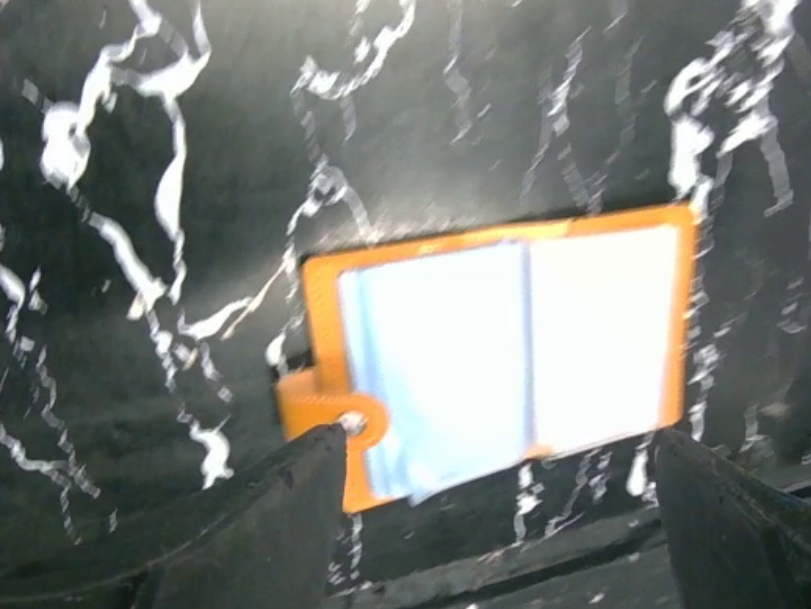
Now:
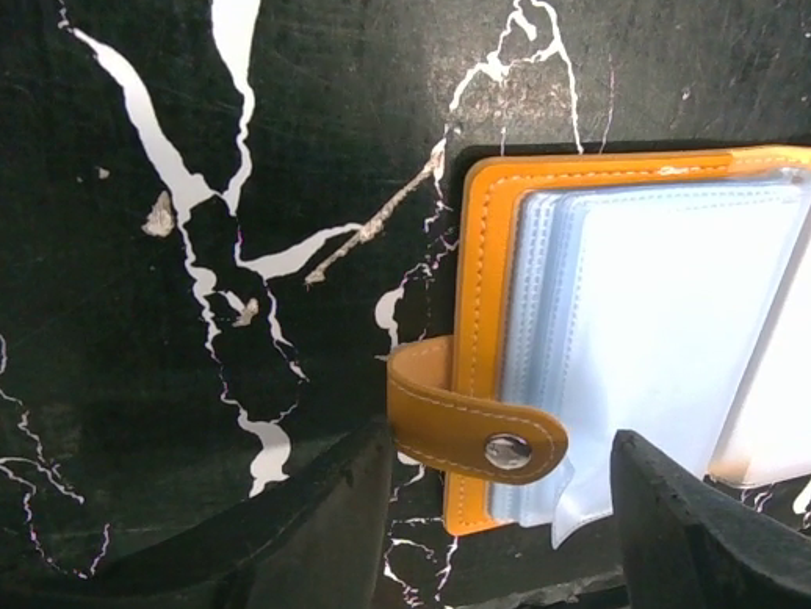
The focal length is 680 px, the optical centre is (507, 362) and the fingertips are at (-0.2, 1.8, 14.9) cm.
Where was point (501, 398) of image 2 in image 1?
[355, 399]
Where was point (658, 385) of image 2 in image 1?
[461, 392]
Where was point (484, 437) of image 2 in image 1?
[337, 414]
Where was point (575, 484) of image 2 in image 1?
[418, 456]
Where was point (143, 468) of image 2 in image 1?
[134, 469]
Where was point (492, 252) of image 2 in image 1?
[325, 311]
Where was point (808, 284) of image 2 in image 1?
[547, 307]
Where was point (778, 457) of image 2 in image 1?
[575, 434]
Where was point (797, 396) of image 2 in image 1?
[569, 386]
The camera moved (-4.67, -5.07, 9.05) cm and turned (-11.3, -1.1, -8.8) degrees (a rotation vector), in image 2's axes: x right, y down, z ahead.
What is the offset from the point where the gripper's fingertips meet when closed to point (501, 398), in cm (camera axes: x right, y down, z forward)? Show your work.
Same point in image 1: (355, 399)
Lens distortion: small
Corrected for the turn = (355, 399) rotated by (11.3, 1.1, 8.8) degrees = (373, 242)
Shift in y = 242 - 398 = -156 px
Pixels from centre = 242 - 362 = -120 px
Depth = (focal length · move down - pixels from centre · move ahead) / shift = (680 · (-5.07) - (-120) · 9.05) / (-156) = (-3447.6 - (-1086)) / (-156) = -2361.6 / (-156) = 15.1 cm
Right of the camera = (x - centre x) · depth / focal length = (501 - 507) · 15.1 / 680 = -0.1 cm
Down from the camera = (y - centre y) · depth / focal length = (398 - 362) · 15.1 / 680 = 0.8 cm
Offset = (right, down, depth) - fingertips = (-0.1, 0.8, 15.1) - (-0.2, 1.8, 14.9) = (0.1, -1.0, 0.2) cm
Is that point where the fingertips would close? maybe
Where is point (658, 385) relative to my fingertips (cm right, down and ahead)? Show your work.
Same point in image 1: (461, 392)
Lens distortion: small
Corrected for the turn = (461, 392) rotated by (11.3, 1.1, 8.8) degrees = (480, 251)
Shift in x = 480 - 658 = -178 px
Pixels from centre = 480 - 507 = -27 px
Depth = (focal length · move right - pixels from centre · move ahead) / shift = (680 · (-4.67) - (-27) · 9.05) / (-178) = (-3175.6 - (-244.35)) / (-178) = -2931.25 / (-178) = 16.5 cm
Right of the camera = (x - centre x) · depth / focal length = (658 - 507) · 16.5 / 680 = 3.7 cm
Down from the camera = (y - centre y) · depth / focal length = (385 - 362) · 16.5 / 680 = 0.6 cm
Offset = (right, down, depth) - fingertips = (3.7, 0.6, 16.5) - (-0.2, 1.8, 14.9) = (3.9, -1.2, 1.6) cm
Is that point where the fingertips would close? no
